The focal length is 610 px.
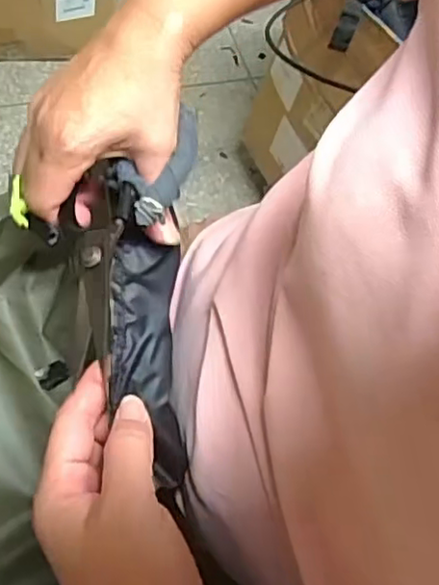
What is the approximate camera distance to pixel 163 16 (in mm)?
317

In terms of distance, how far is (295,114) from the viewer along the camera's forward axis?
1.005 meters

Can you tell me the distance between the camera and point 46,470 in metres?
0.296

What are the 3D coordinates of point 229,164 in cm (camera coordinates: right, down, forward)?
(1.9, -28.3, 132.0)

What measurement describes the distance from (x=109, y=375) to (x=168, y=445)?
4.6 cm

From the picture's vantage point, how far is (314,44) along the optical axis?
823 millimetres

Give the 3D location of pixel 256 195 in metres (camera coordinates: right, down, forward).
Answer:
(0.072, -0.214, 1.324)

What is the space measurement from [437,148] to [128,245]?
0.177m

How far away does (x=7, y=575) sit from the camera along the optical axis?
36.6 cm

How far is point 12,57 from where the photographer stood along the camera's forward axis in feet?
4.212

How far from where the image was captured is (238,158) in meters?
1.313

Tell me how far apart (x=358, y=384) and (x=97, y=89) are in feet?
0.631

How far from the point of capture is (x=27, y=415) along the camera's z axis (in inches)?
15.18

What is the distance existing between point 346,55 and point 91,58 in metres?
0.587

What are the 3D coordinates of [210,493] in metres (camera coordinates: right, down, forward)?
(-0.009, 0.090, 0.334)

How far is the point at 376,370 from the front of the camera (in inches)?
9.42
